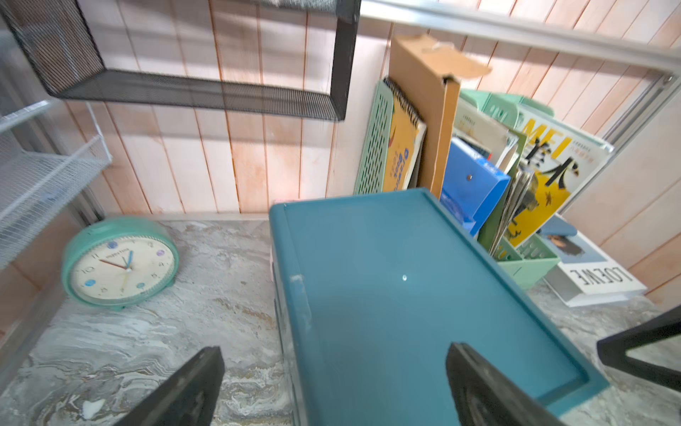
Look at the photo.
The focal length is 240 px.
- what is distance of pixel (227, 28) to the camera
- ~36.2 cm
- Is pixel (127, 125) nearer to the camera than pixel (348, 304), or the other way round?
- Pixel (348, 304)
- distance from camera to pixel (115, 288)?
- ~33.6 cm
- Does pixel (190, 140) sit beyond the 100 cm mark from the camera? Return a boolean.
- False
- Which sits further from the lens, pixel (139, 379) or pixel (416, 367)?
- Pixel (139, 379)
